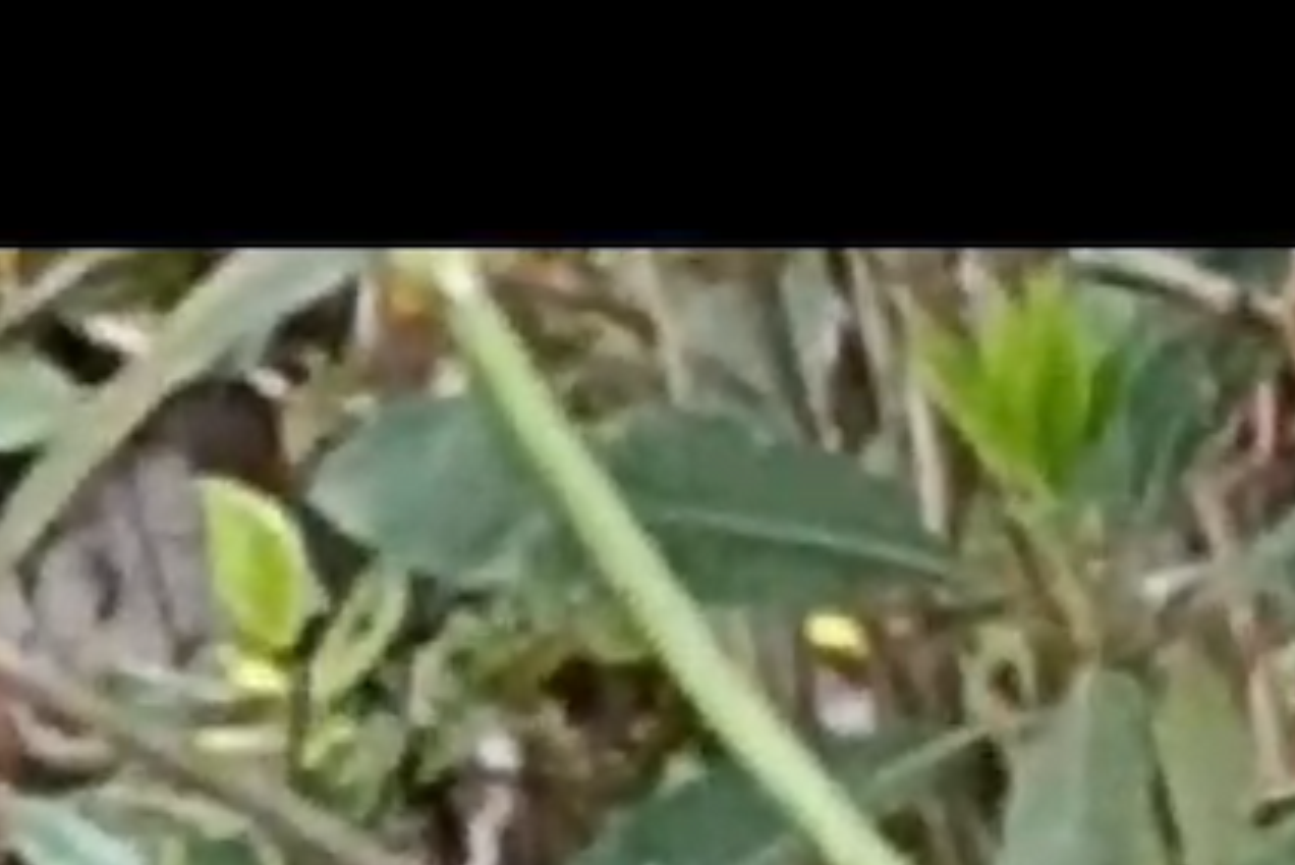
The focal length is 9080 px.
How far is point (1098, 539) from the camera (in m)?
0.665
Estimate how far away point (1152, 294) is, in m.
0.681
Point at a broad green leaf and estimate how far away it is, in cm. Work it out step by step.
Position in the image: (667, 478)
Edges: (322, 478), (945, 551)
Apparent span = sqrt((945 - 322)^2 + (551 - 478)^2) = 627 px
Actual span: about 4.4 cm
Distance = focal length * actual span / apparent span = 9080 * 4.4 / 627 = 63.7 cm
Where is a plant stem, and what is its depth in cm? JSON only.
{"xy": [823, 796], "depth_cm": 64.4}
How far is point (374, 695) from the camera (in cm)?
77.0
